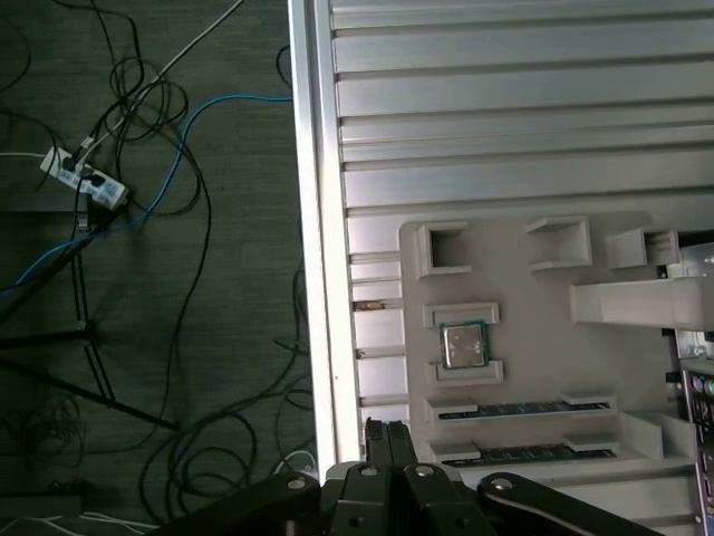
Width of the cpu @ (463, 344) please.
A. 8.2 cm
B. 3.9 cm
B.
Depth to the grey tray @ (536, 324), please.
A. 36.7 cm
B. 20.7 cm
A.
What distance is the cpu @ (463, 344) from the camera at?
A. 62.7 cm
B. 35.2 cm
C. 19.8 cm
B.
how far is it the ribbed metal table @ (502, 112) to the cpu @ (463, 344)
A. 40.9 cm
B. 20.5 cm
B.
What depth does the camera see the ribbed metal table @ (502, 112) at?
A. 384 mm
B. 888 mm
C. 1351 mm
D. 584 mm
A.
